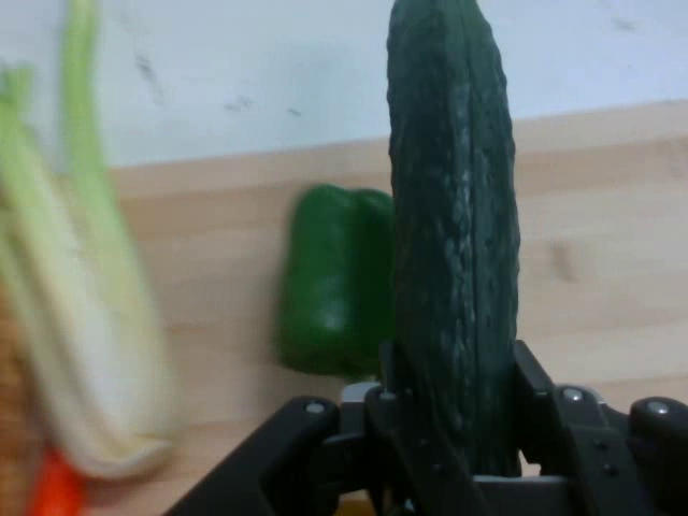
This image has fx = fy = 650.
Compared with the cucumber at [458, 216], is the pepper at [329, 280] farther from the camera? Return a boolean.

true

